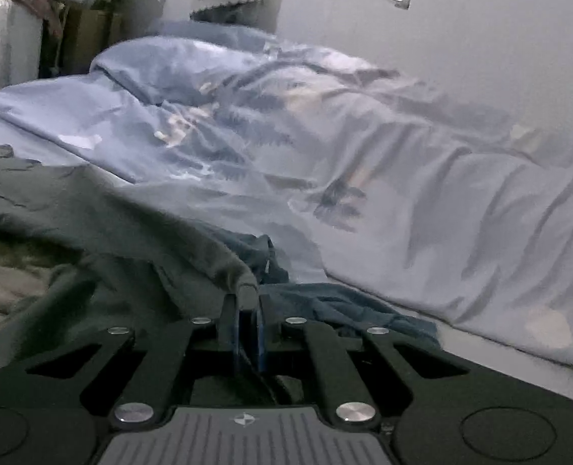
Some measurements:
Q1. depth check: the rumpled light blue quilt located at (x=344, y=154) beyond the dark blue garment located at (x=323, y=301)?
A1. yep

Q2. closer to camera: the point at (x=21, y=281) or the point at (x=510, y=178)?
A2. the point at (x=21, y=281)

Q3. By how much does the camera's distance to the point at (x=19, y=9) exceed its distance to the point at (x=24, y=348)? In inches, please.
A3. 23.7 inches

